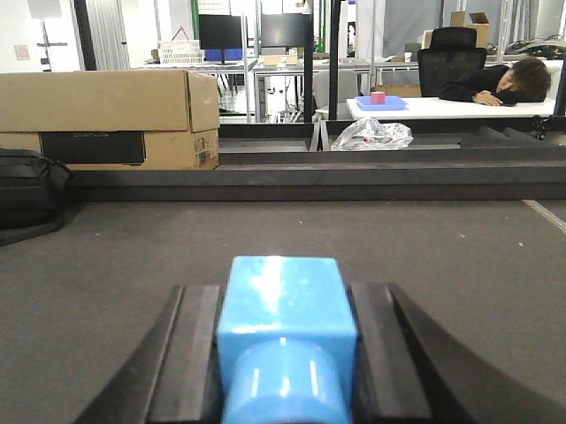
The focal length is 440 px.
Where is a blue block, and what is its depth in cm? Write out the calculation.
Location: (287, 335)
Endpoints: (217, 340), (355, 340)
Span in the image = 355 - 217 = 138 px
True span ≈ 2.8 cm
Depth = focal length × true span / span in the image = 440 × 2.8 / 138 = 8.9 cm
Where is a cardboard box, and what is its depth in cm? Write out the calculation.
Location: (150, 118)
Endpoints: (109, 71), (109, 169)
Span in the image = 169 - 71 = 98 px
True span ≈ 21.2 cm
Depth = focal length × true span / span in the image = 440 × 21.2 / 98 = 95.2 cm
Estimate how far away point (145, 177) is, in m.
0.972
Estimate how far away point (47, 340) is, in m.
0.566
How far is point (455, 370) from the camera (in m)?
0.076
